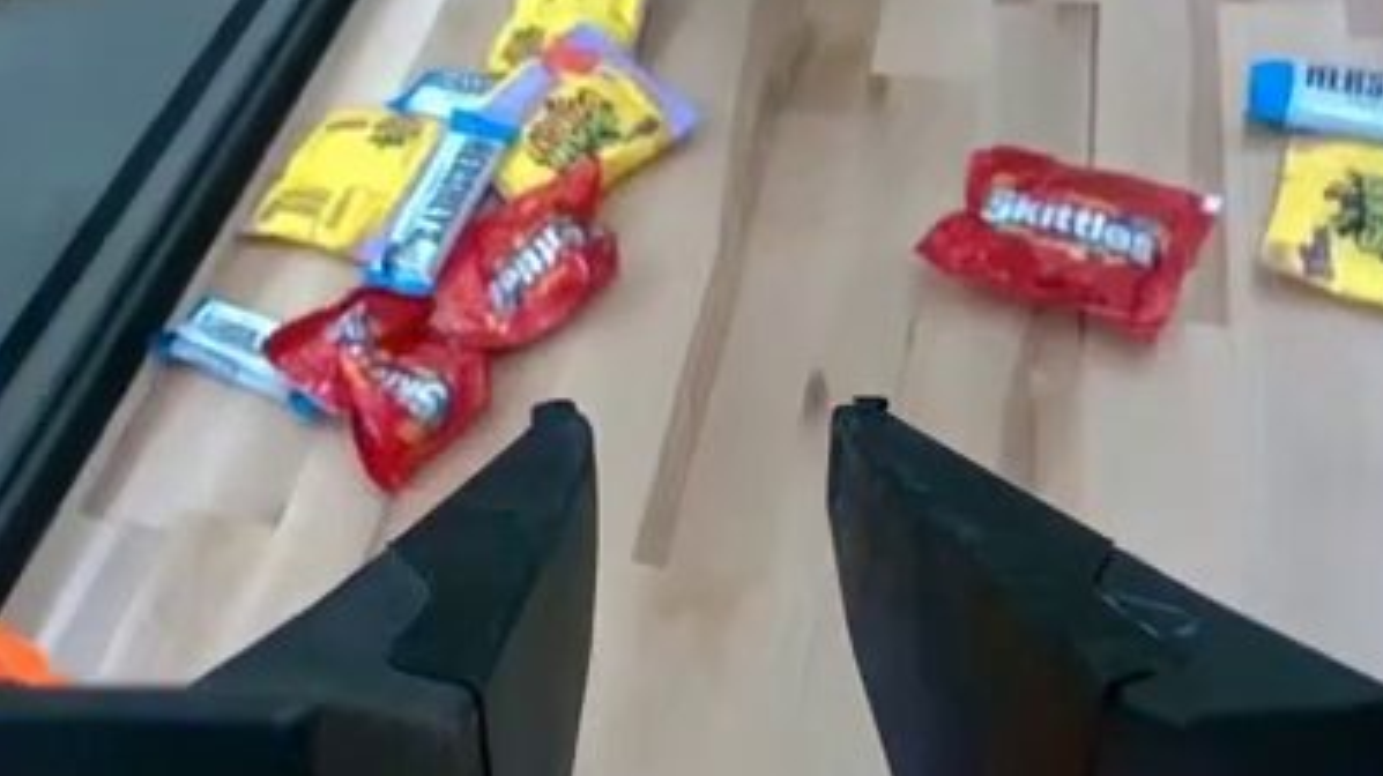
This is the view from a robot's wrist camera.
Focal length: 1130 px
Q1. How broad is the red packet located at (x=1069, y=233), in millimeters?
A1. It measures about 73mm.

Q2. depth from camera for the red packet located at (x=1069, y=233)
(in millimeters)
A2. That's 379mm.

